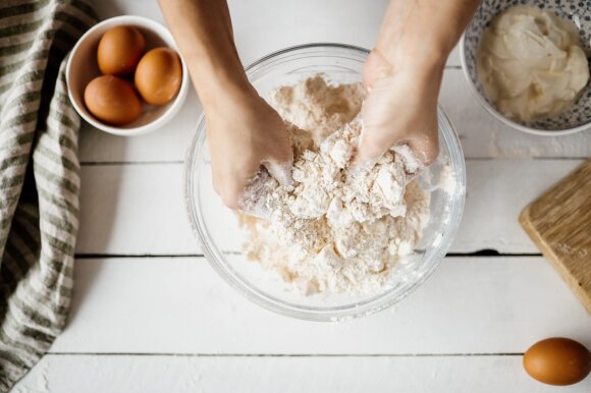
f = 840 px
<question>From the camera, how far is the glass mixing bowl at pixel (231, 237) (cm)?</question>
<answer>About 72.7 cm</answer>
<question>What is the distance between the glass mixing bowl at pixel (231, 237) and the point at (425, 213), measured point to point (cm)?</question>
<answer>About 16.7 cm</answer>
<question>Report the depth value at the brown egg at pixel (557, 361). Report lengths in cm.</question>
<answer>About 70.0 cm</answer>
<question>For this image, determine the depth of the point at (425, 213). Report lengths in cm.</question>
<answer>About 70.2 cm</answer>
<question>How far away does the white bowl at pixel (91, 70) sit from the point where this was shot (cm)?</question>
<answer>About 76.0 cm</answer>
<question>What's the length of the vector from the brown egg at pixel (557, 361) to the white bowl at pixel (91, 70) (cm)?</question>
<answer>About 48.1 cm</answer>
